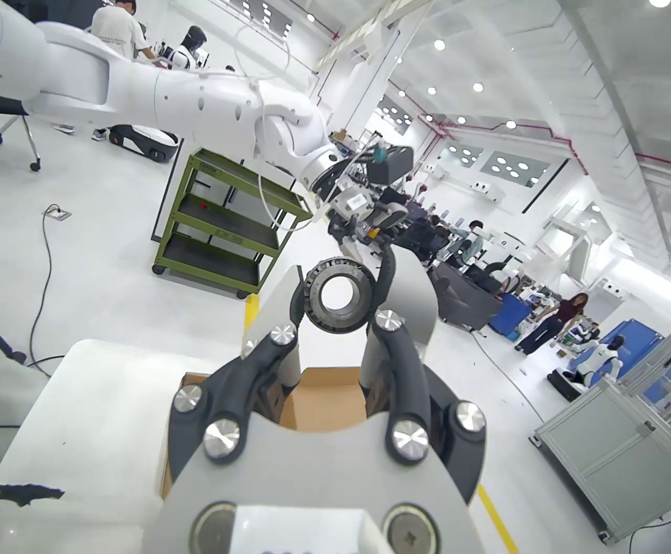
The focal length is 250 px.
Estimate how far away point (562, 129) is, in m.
4.183
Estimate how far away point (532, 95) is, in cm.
394.4
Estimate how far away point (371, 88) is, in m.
4.215
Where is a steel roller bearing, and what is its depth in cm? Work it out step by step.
Pixel: (350, 318)
Edge pixels: (334, 333), (343, 257)
Size in the image = sqrt((343 - 334)**2 + (333 - 257)**2) = 77 px
Physical size ~ 3.7 cm
Distance from the camera = focal length * physical size / size in the image = 250 * 3.7 / 77 = 12.0 cm
